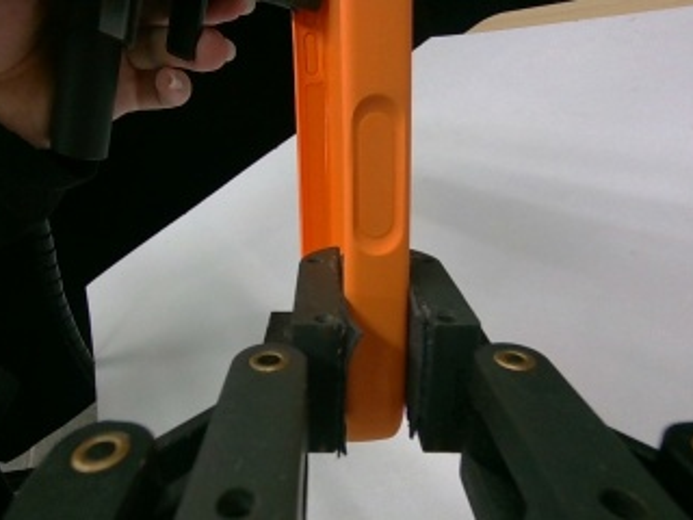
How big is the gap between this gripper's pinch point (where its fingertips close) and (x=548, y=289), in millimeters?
132

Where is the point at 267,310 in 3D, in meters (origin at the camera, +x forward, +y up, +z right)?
(0.299, -0.033, -0.051)

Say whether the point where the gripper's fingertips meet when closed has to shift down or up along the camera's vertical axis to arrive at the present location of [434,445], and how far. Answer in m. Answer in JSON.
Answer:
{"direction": "down", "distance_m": 0.026}

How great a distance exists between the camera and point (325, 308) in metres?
0.08

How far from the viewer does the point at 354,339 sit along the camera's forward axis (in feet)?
0.27

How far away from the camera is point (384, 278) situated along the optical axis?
85 mm

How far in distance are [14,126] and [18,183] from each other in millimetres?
27

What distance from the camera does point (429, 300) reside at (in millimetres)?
84

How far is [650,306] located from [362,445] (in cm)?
12.5

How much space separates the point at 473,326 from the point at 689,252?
0.17m

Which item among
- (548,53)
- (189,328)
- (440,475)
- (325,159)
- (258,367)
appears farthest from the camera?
(548,53)

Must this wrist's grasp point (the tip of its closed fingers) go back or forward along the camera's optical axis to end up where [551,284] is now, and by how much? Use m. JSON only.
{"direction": "forward", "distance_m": 0.101}

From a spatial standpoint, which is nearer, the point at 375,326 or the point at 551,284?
the point at 375,326

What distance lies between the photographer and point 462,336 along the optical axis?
0.251ft

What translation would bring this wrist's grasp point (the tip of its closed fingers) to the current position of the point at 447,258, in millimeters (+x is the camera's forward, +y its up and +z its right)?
(147, 7, 51)

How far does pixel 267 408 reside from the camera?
6.1 cm

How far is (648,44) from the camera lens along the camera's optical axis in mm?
334

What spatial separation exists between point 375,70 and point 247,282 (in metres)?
0.28

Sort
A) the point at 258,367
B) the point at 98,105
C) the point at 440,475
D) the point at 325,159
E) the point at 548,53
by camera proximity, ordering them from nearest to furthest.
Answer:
the point at 258,367, the point at 325,159, the point at 440,475, the point at 98,105, the point at 548,53

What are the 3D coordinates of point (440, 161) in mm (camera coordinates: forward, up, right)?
(344, 71, 68)

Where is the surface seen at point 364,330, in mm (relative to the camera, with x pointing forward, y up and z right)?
(87, -13, 3)

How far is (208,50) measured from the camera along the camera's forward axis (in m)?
0.20

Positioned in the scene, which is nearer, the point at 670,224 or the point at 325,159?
the point at 325,159

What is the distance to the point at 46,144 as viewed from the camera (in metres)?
0.21

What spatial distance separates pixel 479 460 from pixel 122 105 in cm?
22.2

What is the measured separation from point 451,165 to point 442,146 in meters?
0.03

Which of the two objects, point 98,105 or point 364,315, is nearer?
point 364,315
